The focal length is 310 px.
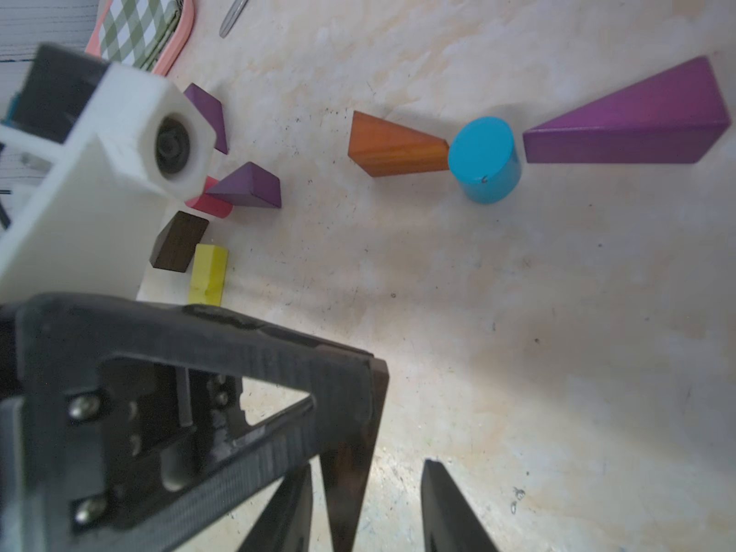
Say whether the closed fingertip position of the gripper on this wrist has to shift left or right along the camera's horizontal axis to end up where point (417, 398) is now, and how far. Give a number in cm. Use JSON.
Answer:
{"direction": "right", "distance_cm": 2.7}

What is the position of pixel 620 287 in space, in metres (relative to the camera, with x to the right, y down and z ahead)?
(0.109, 0.005, 0.132)

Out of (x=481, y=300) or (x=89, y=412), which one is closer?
(x=89, y=412)

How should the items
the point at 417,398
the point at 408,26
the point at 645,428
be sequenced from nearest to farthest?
the point at 645,428, the point at 417,398, the point at 408,26

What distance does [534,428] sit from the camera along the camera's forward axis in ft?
0.46

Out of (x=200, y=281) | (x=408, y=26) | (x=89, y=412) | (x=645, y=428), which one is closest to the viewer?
(x=89, y=412)

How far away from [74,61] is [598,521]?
23.9 cm

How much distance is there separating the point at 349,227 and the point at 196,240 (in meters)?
0.17

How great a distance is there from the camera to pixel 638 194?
5.27 inches

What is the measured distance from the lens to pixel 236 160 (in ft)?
0.97

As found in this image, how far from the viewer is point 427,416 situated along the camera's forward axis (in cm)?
16.8

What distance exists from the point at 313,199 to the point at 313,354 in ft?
0.58

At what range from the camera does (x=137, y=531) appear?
64 millimetres

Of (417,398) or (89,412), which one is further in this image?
(417,398)

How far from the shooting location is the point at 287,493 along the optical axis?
0.08 meters

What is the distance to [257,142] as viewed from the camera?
281mm

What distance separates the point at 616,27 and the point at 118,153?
0.673 feet

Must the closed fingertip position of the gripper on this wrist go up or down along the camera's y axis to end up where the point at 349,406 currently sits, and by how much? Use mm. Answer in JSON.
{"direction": "up", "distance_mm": 25}

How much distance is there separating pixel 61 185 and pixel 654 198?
20.4 cm

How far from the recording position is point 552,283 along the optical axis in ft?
0.48

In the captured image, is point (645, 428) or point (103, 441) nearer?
point (103, 441)

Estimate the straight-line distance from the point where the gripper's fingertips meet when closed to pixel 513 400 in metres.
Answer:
0.09

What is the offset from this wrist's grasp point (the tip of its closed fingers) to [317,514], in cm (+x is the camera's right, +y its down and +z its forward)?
(-3.5, 9.2, 10.5)

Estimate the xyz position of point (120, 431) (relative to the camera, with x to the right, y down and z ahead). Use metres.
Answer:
(-0.055, 0.032, 0.067)

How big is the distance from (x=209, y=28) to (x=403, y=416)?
416 millimetres

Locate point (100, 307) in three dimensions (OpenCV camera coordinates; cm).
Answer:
(-5.6, 0.6, 6.4)

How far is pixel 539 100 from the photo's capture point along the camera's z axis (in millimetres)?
160
